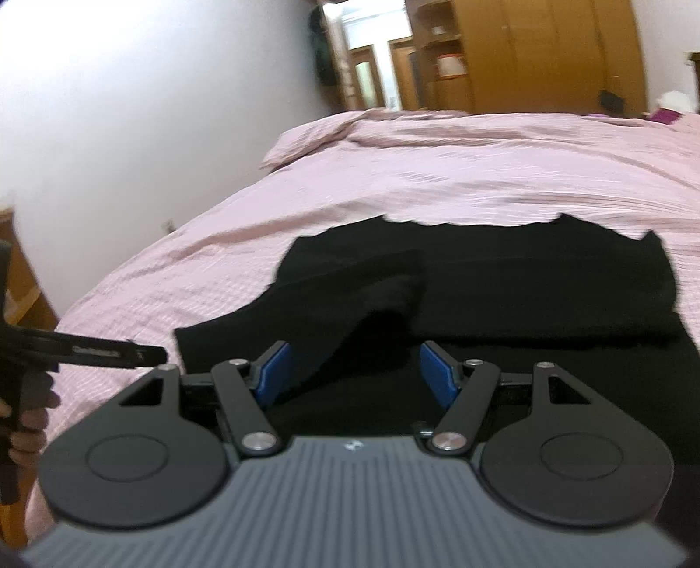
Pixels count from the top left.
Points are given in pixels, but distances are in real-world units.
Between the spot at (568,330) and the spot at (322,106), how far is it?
Straight line: 324.5 cm.
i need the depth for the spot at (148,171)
The spot at (148,171) sits about 150.9 cm away.
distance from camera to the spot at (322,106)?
Somewhere near 293.8 cm.
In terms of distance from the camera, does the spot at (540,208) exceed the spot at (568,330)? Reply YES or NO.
YES
